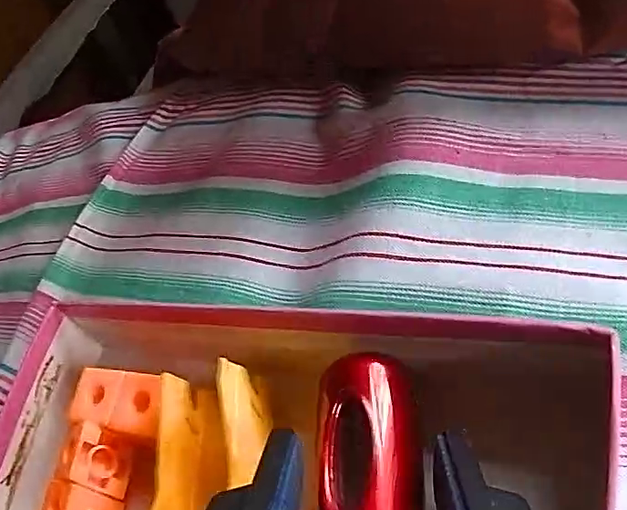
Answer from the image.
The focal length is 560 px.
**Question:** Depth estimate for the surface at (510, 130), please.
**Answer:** Approx. 19.6cm.

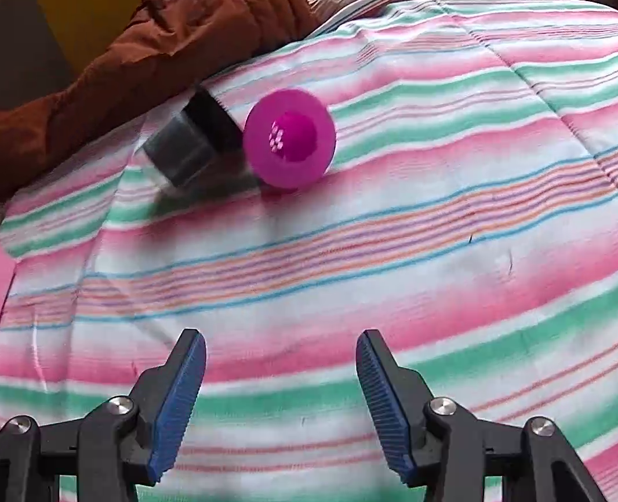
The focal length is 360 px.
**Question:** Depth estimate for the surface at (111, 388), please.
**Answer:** Approx. 15.6cm.

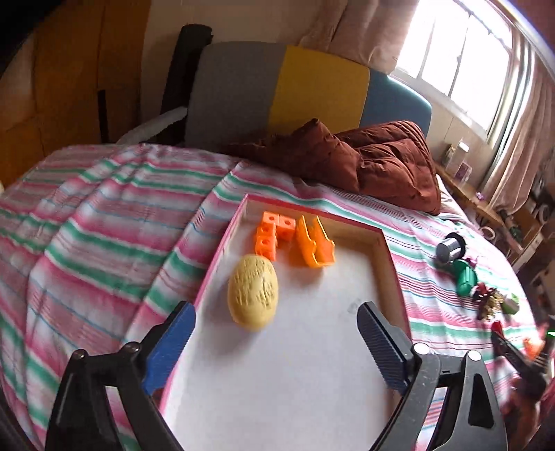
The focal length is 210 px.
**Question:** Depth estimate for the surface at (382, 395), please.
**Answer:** Approx. 14.0cm.

